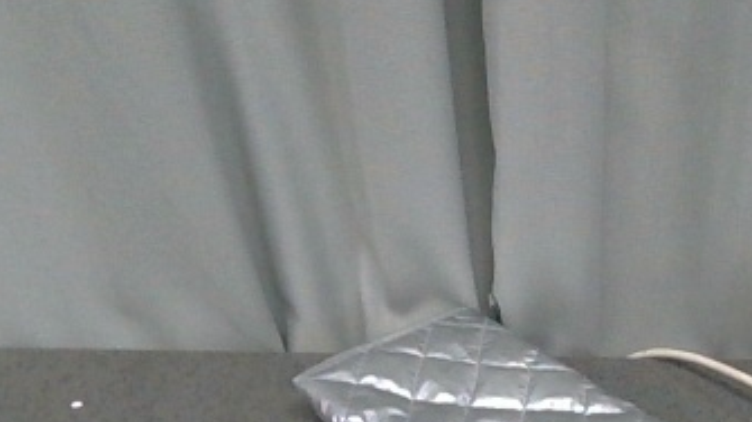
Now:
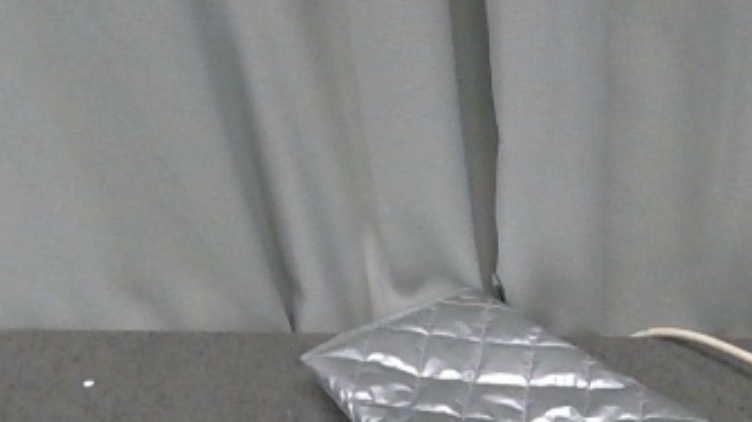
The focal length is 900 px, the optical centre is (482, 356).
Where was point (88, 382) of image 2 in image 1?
[76, 403]
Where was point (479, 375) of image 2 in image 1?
[474, 399]
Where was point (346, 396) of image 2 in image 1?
[339, 420]
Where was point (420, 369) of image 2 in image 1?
[414, 392]
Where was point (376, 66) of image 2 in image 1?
[370, 84]
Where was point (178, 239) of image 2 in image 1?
[169, 257]
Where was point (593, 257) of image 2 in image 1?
[591, 277]
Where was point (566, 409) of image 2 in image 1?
out of view
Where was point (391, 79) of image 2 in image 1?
[386, 97]
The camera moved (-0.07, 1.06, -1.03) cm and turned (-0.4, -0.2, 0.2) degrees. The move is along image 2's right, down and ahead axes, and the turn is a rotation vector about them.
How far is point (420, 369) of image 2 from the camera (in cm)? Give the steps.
Match in image 1: (414, 392)
Lens distortion: small
Without the rotation = (414, 392) rotated by (0.4, 0.2, -0.2) degrees = (417, 386)
Parallax in y = 386 - 369 = 17 px
Pixels from centre = 386 - 356 = 30 px
Depth = (focal length * move down - pixels from centre * move ahead) / parallax = (900 * 1.06 - 30 * (-1.03)) / 17 = (954 - (-30.9)) / 17 = 984.9 / 17 = 57.9 cm
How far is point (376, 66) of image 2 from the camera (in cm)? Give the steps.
Match in image 1: (370, 84)
Lens distortion: small
Without the rotation = (370, 84) rotated by (0.4, 0.2, -0.2) degrees = (372, 78)
Parallax in y = 78 - 66 = 12 px
Pixels from centre = 78 - 356 = -278 px
Depth = (focal length * move down - pixels from centre * move ahead) / parallax = (900 * 1.06 - (-278) * (-1.03)) / 12 = (954 - 286.34) / 12 = 667.66 / 12 = 55.6 cm
